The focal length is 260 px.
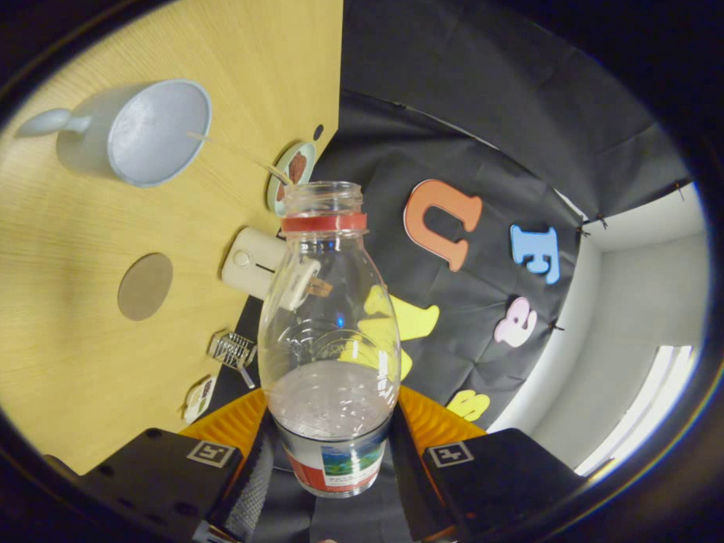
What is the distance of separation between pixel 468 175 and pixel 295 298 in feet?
3.55

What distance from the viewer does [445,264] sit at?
931 millimetres

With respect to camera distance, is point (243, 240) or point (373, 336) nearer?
point (373, 336)

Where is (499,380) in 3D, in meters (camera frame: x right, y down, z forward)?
(0.692, 0.586, 1.024)

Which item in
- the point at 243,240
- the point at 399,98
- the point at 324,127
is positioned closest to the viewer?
the point at 243,240

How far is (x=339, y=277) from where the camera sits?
91mm

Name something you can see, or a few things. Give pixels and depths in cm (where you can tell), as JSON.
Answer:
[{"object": "cup", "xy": [140, 136]}, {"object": "bench", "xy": [57, 321]}, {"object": "uncapped bottle", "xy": [329, 329], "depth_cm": 8.8}]

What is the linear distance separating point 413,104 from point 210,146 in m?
0.88

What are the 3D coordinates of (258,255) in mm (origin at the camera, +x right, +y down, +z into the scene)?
(-203, -38, 483)

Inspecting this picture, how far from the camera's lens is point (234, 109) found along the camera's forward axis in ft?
0.99

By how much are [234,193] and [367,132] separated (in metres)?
0.68

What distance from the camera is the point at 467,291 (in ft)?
3.13

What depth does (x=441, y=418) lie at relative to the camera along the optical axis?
0.09 m

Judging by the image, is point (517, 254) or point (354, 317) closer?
point (354, 317)

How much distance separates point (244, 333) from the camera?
2.560ft

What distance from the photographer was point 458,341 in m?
0.95

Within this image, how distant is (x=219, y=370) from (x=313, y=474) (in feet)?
2.90

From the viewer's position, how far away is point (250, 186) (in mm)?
491
